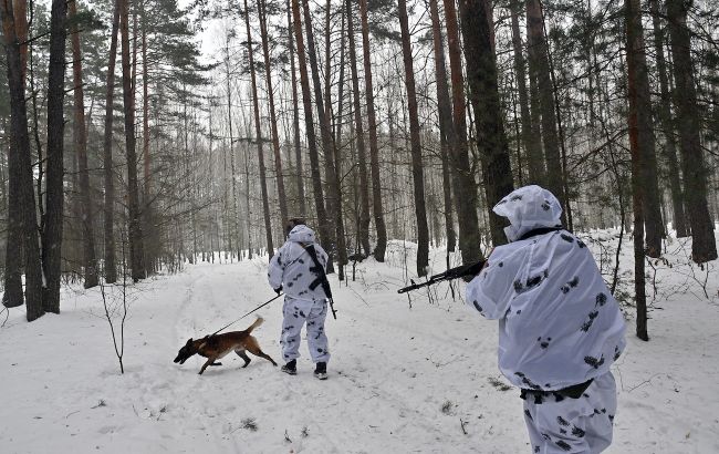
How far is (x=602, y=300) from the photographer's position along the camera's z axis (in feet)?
7.83

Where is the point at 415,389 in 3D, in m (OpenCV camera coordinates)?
(0.61, 1.77, 5.05)

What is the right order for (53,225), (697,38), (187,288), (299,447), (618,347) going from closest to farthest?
(618,347) < (299,447) < (697,38) < (53,225) < (187,288)

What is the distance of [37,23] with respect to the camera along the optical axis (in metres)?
21.1

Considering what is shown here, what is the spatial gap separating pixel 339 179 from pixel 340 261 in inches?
88.2

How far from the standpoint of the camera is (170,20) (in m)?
19.6

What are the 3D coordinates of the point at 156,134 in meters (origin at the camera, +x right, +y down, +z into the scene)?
(-9.45, -4.30, 21.58)

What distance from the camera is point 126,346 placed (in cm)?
704

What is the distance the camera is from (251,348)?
621 cm

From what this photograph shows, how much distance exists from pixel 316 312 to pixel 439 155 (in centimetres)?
427

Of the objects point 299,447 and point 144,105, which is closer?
point 299,447

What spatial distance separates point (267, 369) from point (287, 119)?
112 ft

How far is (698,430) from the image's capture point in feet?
11.6

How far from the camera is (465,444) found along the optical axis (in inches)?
150

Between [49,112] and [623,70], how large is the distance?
31.0 ft

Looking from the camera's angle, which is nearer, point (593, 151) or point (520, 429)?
point (520, 429)

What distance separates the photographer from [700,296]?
7332 mm

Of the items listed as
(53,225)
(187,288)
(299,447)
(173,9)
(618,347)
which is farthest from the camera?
(173,9)

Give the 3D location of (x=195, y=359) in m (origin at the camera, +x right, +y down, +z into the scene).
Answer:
(-2.40, 1.93, 6.77)

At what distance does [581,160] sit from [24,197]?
30.4ft

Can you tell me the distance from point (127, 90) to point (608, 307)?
1759cm

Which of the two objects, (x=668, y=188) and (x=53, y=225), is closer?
(x=668, y=188)

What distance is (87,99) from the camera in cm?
2902
